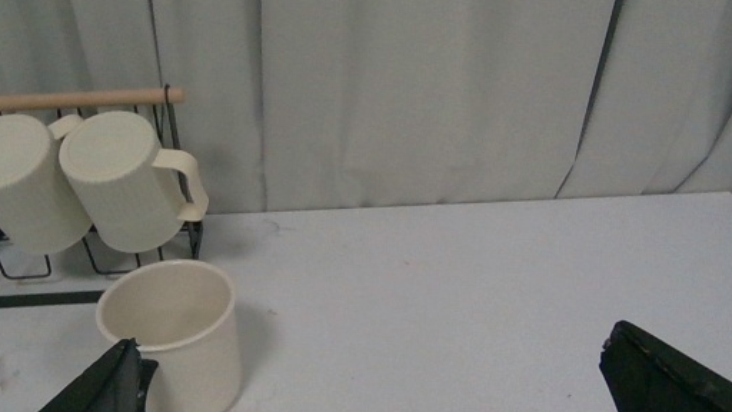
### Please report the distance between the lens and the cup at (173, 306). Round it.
Somewhere near 45cm.

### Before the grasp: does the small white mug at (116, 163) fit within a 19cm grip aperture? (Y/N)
Y

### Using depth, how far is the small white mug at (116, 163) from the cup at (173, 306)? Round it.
I get 12cm.

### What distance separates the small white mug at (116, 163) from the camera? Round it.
Maybe 42cm.

